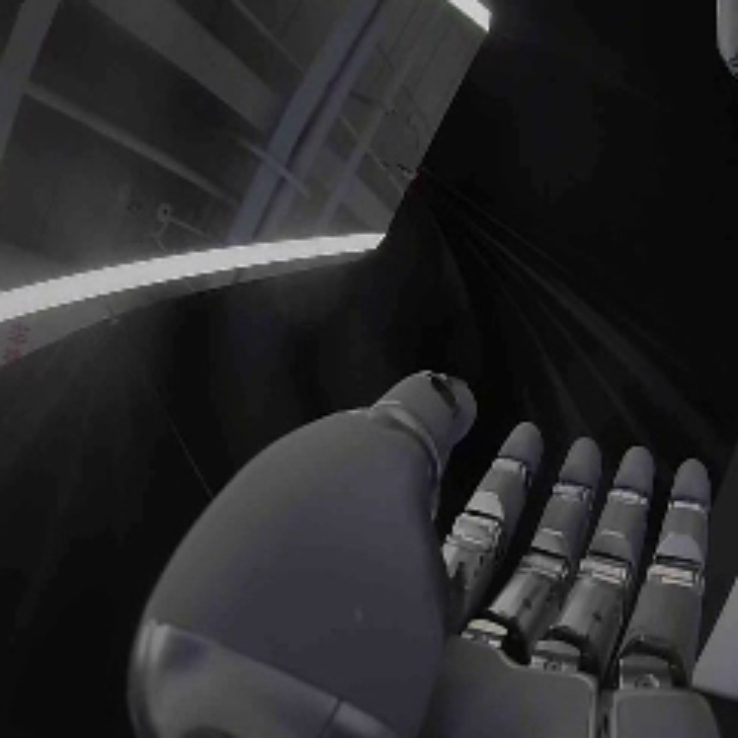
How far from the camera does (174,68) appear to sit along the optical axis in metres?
1.923

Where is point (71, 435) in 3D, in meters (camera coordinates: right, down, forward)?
(-0.525, 0.090, 0.624)

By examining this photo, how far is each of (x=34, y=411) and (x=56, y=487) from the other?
0.152 metres

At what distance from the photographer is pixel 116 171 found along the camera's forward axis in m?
2.058

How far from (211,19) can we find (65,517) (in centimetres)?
224.4

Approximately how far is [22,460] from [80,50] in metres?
1.778

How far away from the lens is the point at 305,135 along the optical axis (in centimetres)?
268.6

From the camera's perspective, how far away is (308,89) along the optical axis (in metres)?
2.576

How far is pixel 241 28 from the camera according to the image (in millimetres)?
2080

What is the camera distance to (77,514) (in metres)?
0.542

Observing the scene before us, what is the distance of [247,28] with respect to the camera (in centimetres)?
210.7

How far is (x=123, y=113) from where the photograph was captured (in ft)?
6.077

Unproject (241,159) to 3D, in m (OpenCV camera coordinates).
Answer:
(-0.845, -1.113, 2.569)

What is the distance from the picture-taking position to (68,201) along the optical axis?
6.329 ft

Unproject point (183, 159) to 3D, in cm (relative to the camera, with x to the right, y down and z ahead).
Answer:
(-114.1, -103.7, 231.4)

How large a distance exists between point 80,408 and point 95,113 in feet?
5.771
